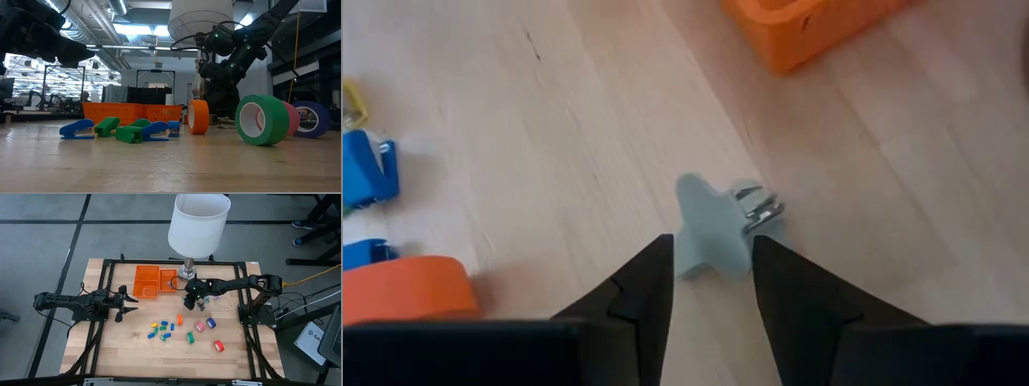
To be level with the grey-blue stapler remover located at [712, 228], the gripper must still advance 1.4 in.
